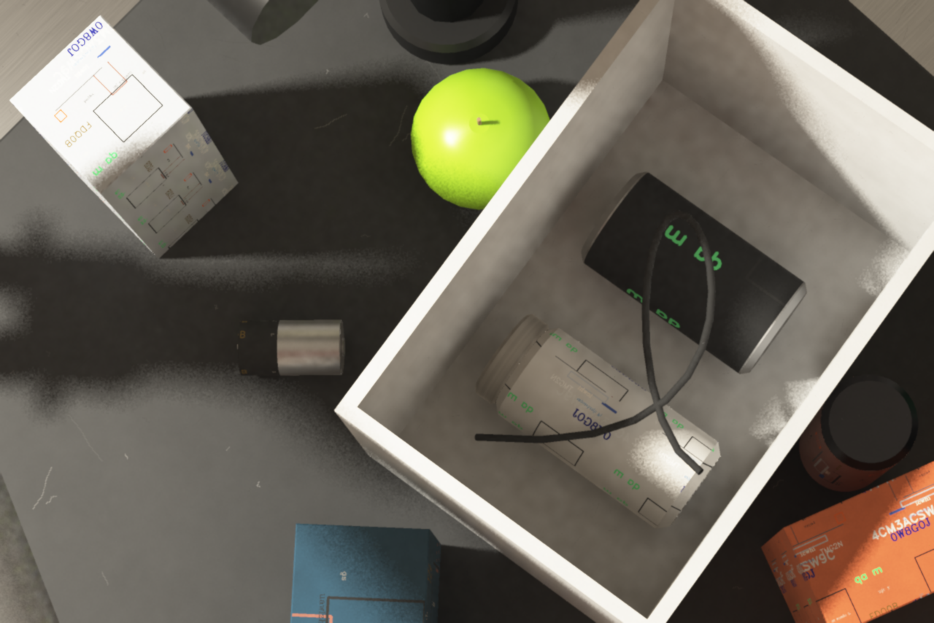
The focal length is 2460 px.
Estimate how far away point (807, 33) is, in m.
1.51
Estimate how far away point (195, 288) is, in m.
1.50
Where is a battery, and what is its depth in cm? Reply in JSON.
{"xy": [291, 347], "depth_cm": 146.0}
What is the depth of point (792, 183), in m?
1.49
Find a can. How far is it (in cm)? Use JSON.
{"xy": [682, 275], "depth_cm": 142.2}
